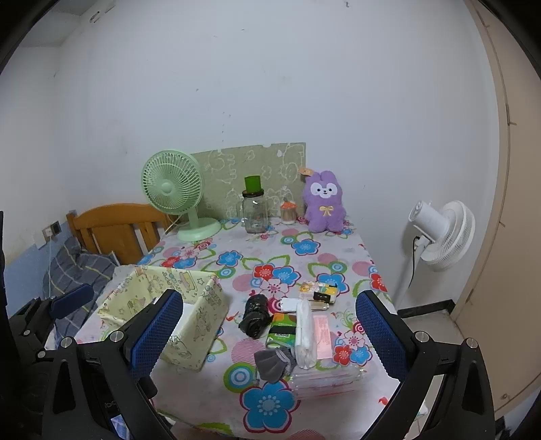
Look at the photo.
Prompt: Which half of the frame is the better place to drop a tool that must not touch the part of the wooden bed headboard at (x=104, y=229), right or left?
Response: Right.

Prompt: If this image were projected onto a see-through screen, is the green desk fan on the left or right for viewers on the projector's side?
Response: Left.

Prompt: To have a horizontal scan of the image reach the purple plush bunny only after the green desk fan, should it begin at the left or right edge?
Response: Left.

